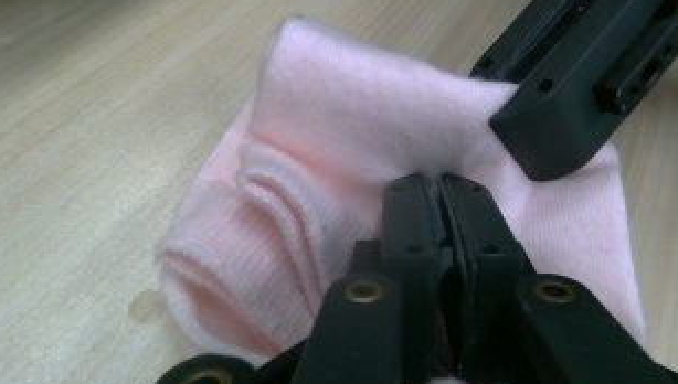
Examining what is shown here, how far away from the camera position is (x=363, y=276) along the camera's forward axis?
67 mm

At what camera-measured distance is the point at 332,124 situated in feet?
0.28

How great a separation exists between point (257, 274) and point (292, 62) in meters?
0.04

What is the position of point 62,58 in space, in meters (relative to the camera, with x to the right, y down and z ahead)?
(-0.062, -0.030, 0.114)

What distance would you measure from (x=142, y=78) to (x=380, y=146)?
64 mm

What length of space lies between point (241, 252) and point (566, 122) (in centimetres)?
6.2

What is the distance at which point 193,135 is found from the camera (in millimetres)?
115

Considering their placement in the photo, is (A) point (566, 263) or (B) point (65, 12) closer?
(A) point (566, 263)

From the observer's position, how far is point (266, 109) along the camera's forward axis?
88 millimetres

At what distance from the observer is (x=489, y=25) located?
170 millimetres

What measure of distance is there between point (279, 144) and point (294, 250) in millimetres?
20

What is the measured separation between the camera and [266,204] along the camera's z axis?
0.09 m

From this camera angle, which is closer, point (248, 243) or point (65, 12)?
point (248, 243)

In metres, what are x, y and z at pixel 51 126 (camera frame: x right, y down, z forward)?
(-0.060, -0.014, 0.106)

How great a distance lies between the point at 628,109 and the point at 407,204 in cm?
4.5

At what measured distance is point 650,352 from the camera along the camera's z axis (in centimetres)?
12.5

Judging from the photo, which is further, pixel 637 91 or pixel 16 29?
pixel 16 29

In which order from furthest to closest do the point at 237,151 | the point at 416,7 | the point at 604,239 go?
the point at 416,7, the point at 237,151, the point at 604,239

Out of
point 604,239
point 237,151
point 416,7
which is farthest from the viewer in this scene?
point 416,7

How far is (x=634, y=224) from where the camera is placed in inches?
5.77

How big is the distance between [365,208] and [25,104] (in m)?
0.07

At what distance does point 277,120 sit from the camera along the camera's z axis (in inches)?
3.49

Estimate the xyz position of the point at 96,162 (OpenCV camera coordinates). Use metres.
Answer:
(-0.051, -0.006, 0.106)
